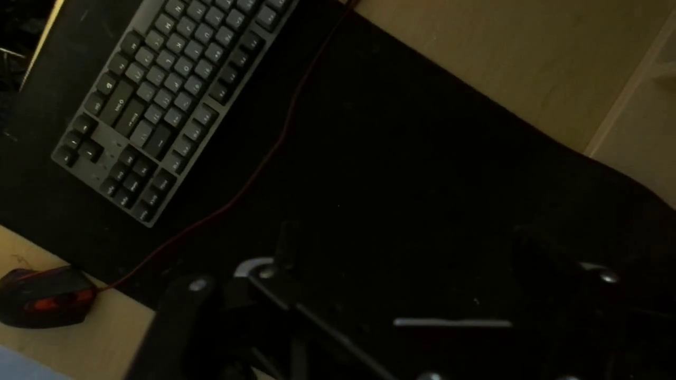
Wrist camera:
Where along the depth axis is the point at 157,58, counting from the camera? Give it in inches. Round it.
15 in
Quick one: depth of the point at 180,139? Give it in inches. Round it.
15 in
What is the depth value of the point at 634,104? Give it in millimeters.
408 mm
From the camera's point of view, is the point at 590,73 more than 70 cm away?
No
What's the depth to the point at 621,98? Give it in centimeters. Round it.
41 cm
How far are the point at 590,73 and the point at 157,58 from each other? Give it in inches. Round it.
17 in
